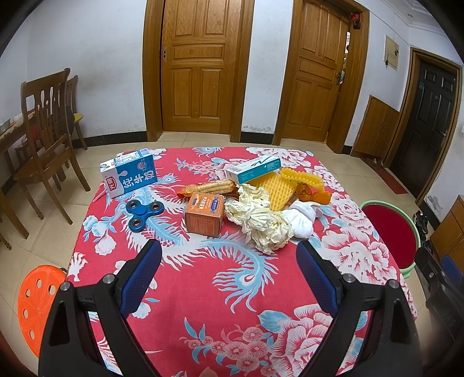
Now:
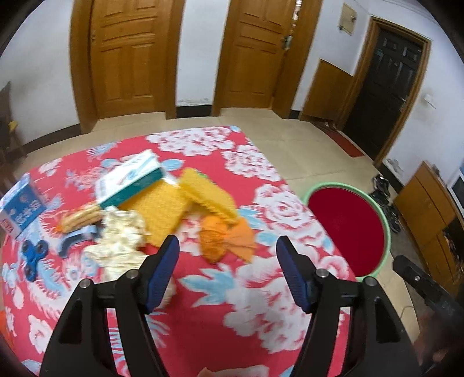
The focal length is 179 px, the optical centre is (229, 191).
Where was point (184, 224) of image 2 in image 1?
[286, 207]
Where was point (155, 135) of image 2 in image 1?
[252, 148]
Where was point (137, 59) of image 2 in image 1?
[206, 81]
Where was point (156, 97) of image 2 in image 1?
[222, 120]
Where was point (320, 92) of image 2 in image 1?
[370, 129]
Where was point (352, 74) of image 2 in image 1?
[399, 110]
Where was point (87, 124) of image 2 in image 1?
[153, 133]
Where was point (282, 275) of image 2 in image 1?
[348, 245]
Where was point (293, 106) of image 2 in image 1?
[345, 141]
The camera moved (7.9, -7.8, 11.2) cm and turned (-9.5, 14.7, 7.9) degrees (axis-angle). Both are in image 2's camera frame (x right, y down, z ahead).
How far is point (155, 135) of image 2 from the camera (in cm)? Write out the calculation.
In image 1: (252, 148)
Lens distortion: too large to triangulate
Depth: about 35.0 cm
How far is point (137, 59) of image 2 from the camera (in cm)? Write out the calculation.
In image 1: (206, 81)
Lens distortion: too large to triangulate
Depth: about 113.9 cm
